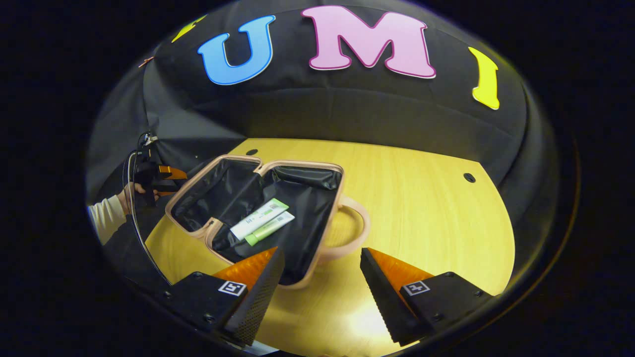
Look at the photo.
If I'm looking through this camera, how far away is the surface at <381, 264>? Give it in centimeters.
From the lens, the surface at <381, 264> is about 10.8 cm away.

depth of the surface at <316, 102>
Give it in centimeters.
The depth of the surface at <316, 102> is 46.0 cm.

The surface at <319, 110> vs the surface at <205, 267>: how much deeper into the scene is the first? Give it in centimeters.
Relative to the camera, the surface at <319, 110> is deeper than the surface at <205, 267> by 23.7 cm.

